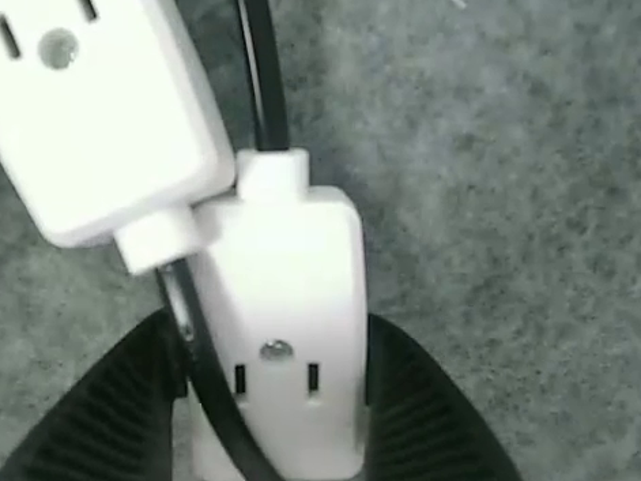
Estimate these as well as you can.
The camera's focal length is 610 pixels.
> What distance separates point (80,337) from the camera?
around 5.1 inches
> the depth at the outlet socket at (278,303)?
around 4.7 inches
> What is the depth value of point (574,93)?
around 4.8 inches
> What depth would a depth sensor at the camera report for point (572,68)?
around 4.7 inches
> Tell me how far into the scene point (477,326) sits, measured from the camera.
around 5.2 inches
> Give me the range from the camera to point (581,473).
around 5.6 inches
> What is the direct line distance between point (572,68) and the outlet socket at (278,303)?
around 2.9 inches
